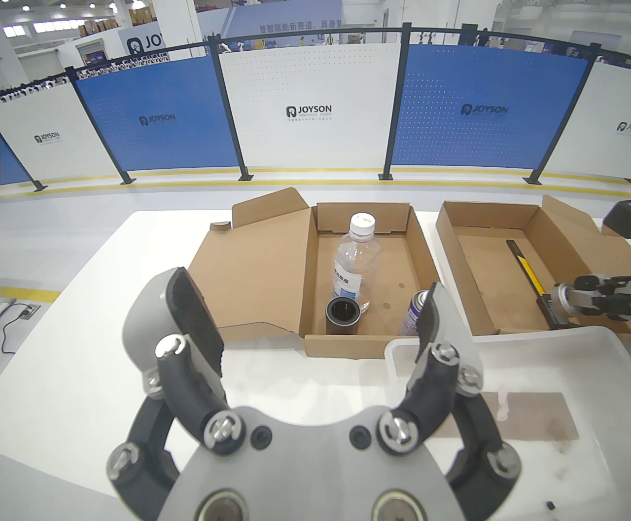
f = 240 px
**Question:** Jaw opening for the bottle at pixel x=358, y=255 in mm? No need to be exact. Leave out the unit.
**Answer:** 60

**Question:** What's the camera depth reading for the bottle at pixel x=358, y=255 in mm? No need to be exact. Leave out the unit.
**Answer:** 312

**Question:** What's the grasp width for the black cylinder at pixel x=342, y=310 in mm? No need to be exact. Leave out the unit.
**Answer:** 48

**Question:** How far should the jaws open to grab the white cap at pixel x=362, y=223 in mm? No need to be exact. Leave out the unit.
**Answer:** 30

